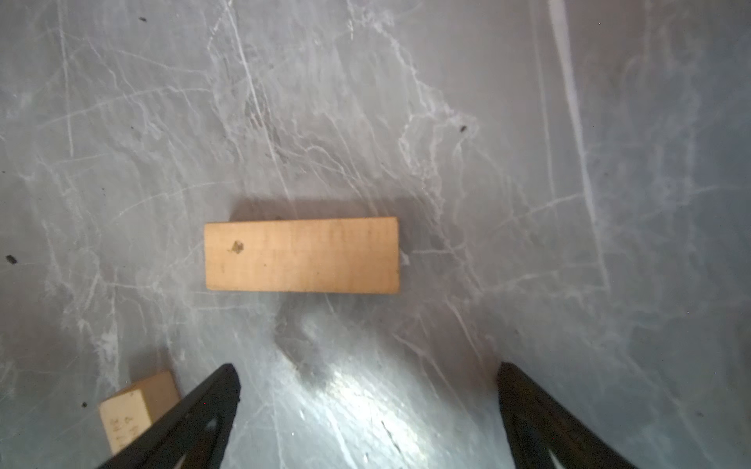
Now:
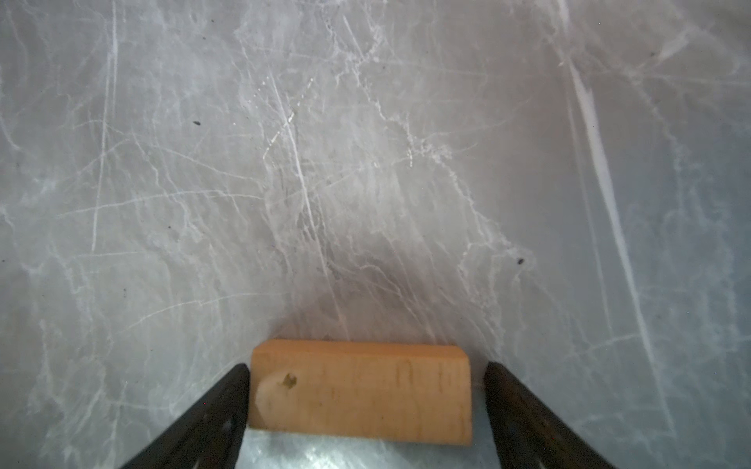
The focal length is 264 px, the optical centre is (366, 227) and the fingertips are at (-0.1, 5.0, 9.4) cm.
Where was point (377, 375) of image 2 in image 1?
[312, 237]
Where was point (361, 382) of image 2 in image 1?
[298, 243]
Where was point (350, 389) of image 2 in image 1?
[289, 251]
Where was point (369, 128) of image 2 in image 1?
[308, 2]
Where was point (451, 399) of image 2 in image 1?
[380, 254]
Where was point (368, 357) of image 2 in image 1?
[305, 222]
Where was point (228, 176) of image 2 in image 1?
[178, 71]
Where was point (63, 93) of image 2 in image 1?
[22, 5]
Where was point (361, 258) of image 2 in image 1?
[306, 140]
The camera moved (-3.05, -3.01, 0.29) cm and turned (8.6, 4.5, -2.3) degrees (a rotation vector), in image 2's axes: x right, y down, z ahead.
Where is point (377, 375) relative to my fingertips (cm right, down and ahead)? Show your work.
Match in image 1: (312, 237)
Lens distortion: small, but non-square pixels can throw off triangulation
Depth by eye ~ 9.1 cm
Right of the camera ~ 0.4 cm
Down from the camera ~ 4.8 cm
From the fingertips = (right, down, depth) - fingertips = (0.4, 4.8, 9.1) - (-0.1, 5.0, 9.4) = (0.5, -0.2, -0.3) cm
Is that point where the fingertips would close? yes
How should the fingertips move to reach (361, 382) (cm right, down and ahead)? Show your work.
Match in image 1: (298, 243)
Lens distortion: small, but non-square pixels can throw off triangulation
Depth by eye ~ 9.1 cm
Right of the camera ~ -0.2 cm
Down from the camera ~ 5.0 cm
From the fingertips = (right, down, depth) - fingertips = (-0.2, 5.0, 9.1) - (-0.1, 5.0, 9.4) = (-0.1, 0.0, -0.3) cm
Is that point where the fingertips would close? yes
